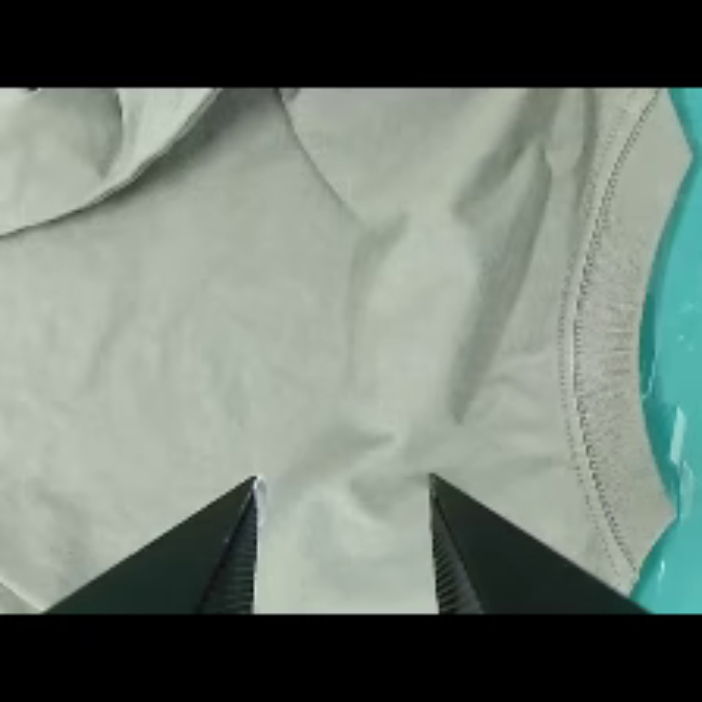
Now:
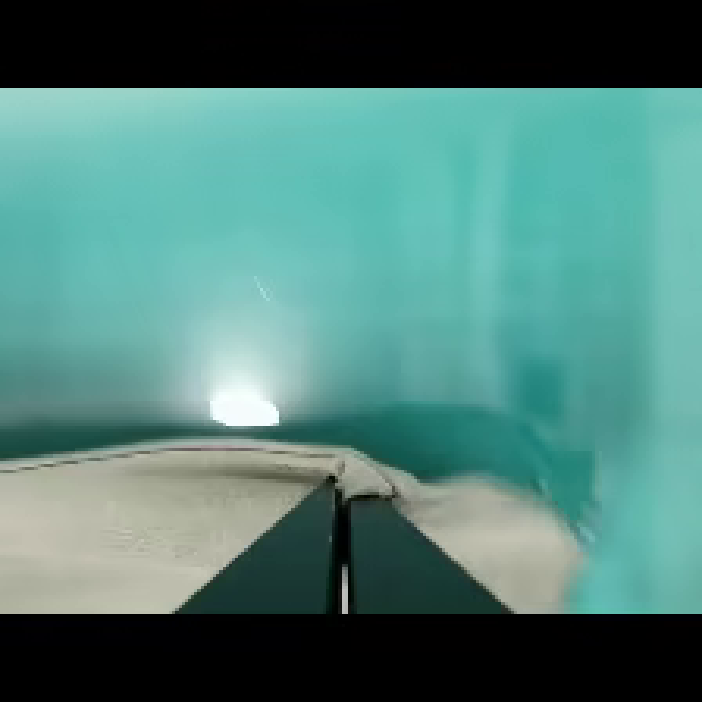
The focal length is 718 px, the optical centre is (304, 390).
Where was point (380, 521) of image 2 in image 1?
on the gripper
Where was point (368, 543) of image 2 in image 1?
on the gripper
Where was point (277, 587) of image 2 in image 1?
on the gripper
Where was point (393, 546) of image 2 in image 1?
on the gripper
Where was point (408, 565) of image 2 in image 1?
on the gripper
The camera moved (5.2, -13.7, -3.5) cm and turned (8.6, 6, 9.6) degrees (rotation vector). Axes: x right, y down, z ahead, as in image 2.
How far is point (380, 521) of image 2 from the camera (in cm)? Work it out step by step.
Same point in image 1: it moves with the camera, so can't triangulate
Depth by eye ≈ 14.1 cm
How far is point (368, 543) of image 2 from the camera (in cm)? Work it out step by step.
Same point in image 1: it moves with the camera, so can't triangulate
Depth by eye ≈ 13.8 cm
